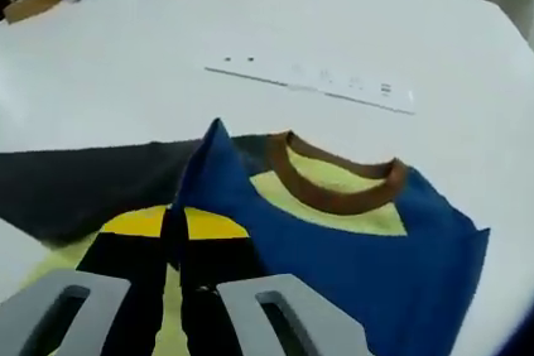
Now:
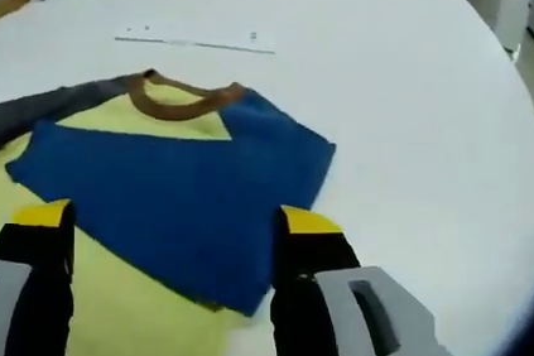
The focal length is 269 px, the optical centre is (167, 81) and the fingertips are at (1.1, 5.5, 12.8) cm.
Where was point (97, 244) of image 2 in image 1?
out of view
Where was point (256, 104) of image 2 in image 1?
[420, 187]
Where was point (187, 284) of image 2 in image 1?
out of view
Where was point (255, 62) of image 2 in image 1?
[392, 123]
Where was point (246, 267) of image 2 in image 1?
out of view
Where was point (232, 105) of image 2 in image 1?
[402, 191]
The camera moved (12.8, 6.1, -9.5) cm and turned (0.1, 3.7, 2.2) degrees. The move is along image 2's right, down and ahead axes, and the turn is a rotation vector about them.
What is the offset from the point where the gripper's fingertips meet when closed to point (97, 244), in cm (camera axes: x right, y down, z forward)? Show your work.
In image 1: out of view, so can't triangulate
Estimated depth ≈ 17.5 cm
Right of the camera ≈ -5.4 cm
Down from the camera ≈ 12.6 cm
From the fingertips = (right, down, depth) - fingertips = (-5.4, 12.6, 17.5) - (1.1, 5.5, 12.8) = (-6.5, 7.1, 4.7) cm
Between the fingers? no
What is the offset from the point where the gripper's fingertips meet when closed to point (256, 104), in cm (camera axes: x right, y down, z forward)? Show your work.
In image 1: (420, 187)
Lens distortion: too large to triangulate
Estimated depth ≈ 24.6 cm
Right of the camera ≈ 8.6 cm
Down from the camera ≈ 2.2 cm
From the fingertips = (right, down, depth) - fingertips = (8.6, 2.2, 24.6) - (1.1, 5.5, 12.8) = (7.5, -3.3, 11.8) cm
Between the fingers? no
